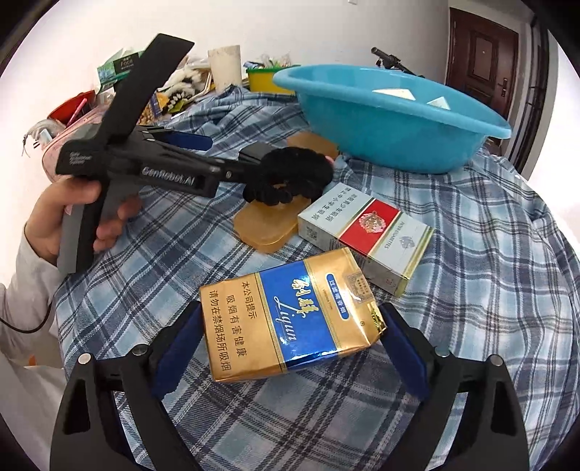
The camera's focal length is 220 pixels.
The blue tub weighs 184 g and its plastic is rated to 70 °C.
### So which is further, the point at (269, 120) or the point at (173, 383)? Format: JSON
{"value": "point at (269, 120)"}

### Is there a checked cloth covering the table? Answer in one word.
Yes

### closer one? the point at (342, 166) / the spot @ (290, 178)
Format: JSON
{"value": "spot @ (290, 178)"}

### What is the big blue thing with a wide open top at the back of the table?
It is a plastic basin or tub.

### If you stretched a string from the point at (269, 120) straight to the spot @ (290, 178), how long would it be, in cm? Format: JSON
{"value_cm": 20.6}

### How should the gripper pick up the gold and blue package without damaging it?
Close the jaws gently on its opposite edges so the package isn't crushed.

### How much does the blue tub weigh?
The blue tub weighs 184 g.

